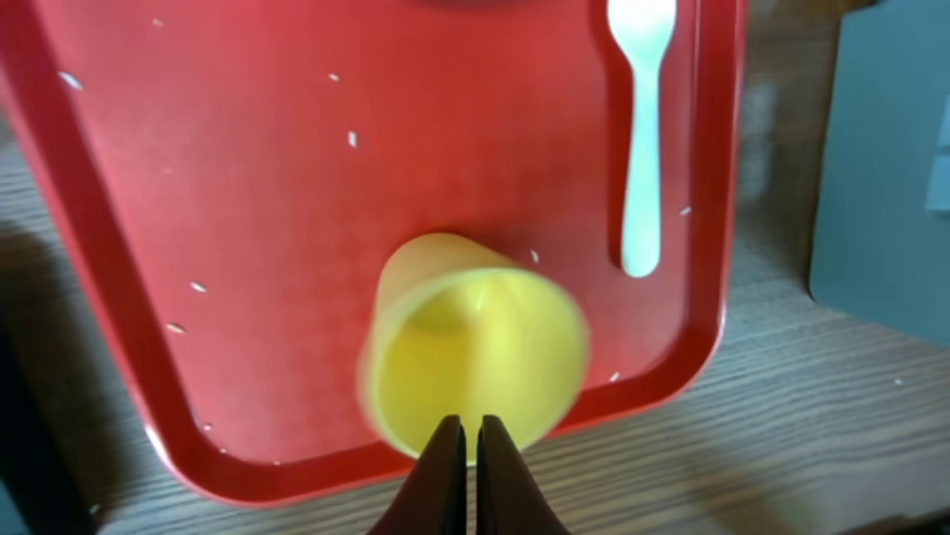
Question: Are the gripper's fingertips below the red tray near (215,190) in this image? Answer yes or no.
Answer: Yes.

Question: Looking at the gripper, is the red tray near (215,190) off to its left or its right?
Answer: Hmm, left.

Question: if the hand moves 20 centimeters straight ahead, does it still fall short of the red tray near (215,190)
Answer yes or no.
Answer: no

